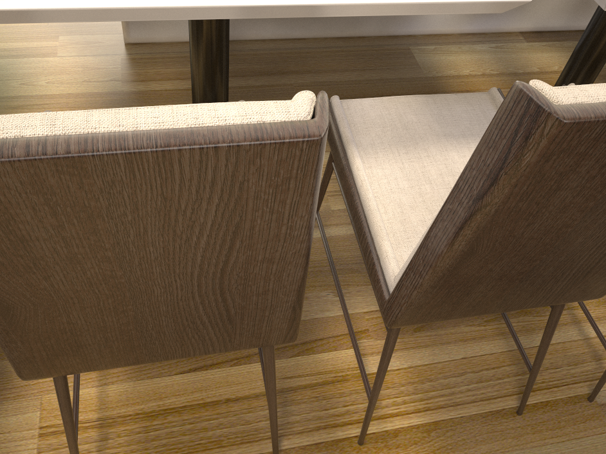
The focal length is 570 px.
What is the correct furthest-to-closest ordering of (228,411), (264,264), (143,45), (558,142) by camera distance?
(143,45) → (228,411) → (264,264) → (558,142)

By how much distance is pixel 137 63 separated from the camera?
1.94 m

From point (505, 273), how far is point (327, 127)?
0.46 m

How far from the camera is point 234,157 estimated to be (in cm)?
48

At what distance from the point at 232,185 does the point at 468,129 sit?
78 centimetres

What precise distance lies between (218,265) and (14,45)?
1706 mm

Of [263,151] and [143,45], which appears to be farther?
[143,45]

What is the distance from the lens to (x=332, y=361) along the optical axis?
134 centimetres

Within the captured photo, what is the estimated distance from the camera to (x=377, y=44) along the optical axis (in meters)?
2.17

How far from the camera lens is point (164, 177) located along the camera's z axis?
49cm

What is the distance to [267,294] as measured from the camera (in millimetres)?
732

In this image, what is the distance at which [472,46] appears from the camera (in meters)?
2.23

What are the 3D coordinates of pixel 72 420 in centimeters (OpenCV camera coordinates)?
(-39, 32, 97)

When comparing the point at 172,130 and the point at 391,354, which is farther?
the point at 391,354

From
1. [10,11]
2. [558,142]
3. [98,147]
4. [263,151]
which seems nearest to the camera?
[98,147]

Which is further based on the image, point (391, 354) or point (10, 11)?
point (391, 354)

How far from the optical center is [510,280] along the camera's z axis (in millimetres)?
859

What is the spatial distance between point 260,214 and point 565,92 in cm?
32

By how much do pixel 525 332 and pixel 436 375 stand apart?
28cm

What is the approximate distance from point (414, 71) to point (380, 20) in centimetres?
25

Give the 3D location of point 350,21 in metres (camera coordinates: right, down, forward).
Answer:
(0.18, -0.78, 2.13)

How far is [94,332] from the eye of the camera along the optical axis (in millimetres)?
728

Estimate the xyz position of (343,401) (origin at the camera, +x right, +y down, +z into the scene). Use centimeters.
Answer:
(9, 39, 128)
